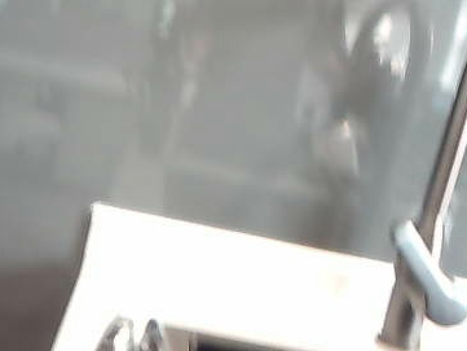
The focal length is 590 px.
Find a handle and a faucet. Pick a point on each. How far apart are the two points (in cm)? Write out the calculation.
Handle: at (446, 308), depth ≈ 52.9 cm
Faucet: at (423, 293), depth ≈ 53.9 cm
Difference in the image plane ≈ 2.0 cm
Depth difference = 53.9 − 52.9 = 1.0 cm
Straight-line distance = √(difference in the image plane² + depth difference²) = √(2.0² + 1.0²) = 2.2 cm
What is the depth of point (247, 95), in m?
0.654
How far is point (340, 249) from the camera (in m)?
0.677
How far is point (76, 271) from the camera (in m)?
0.654
